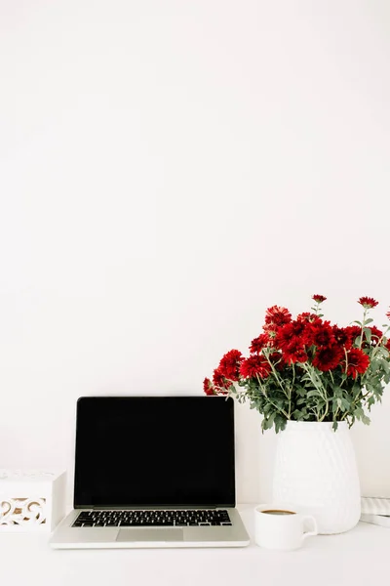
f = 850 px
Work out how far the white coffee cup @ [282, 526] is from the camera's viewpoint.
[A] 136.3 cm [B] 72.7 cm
[A]
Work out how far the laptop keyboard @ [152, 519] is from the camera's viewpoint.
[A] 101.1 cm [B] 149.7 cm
[B]
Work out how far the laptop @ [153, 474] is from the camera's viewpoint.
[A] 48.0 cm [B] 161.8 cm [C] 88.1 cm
[B]
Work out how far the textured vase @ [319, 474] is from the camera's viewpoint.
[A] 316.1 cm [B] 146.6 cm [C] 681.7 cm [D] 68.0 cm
[B]
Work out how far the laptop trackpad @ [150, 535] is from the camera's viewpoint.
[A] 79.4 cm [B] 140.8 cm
[B]
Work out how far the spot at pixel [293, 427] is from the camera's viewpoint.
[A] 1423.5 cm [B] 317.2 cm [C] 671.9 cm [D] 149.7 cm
[D]
